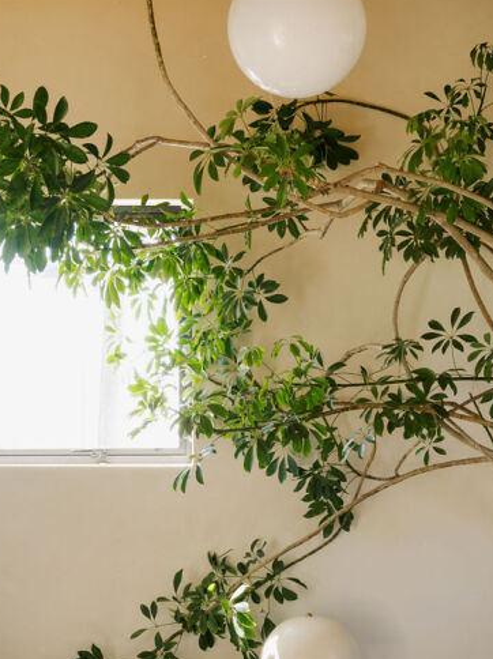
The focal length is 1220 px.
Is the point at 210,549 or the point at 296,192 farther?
the point at 210,549

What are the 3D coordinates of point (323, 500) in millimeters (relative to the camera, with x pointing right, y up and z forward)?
(234, -518, 3667)

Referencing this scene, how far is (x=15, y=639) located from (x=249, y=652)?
2.59 ft

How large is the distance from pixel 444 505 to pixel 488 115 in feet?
4.23

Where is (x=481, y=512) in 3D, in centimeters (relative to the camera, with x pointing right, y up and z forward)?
(77, -60, 397)

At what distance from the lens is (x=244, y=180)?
3.80 metres

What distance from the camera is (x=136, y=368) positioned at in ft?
13.1

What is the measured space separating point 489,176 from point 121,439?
1.49 metres

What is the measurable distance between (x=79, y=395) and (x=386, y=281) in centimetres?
108

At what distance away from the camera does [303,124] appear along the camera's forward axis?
4.01 meters

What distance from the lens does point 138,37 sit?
4.08 m

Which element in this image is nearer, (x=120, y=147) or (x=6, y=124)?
(x=6, y=124)

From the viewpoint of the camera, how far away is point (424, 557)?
3.95 m

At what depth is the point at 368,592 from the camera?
3935 millimetres

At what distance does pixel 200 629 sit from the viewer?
143 inches

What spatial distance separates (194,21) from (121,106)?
37 centimetres

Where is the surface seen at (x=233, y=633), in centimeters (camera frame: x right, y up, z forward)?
(-4, -90, 355)

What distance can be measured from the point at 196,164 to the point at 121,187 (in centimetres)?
25

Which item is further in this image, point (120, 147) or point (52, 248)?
point (120, 147)

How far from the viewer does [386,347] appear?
3635 millimetres

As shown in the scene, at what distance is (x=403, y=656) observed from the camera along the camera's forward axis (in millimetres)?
3919
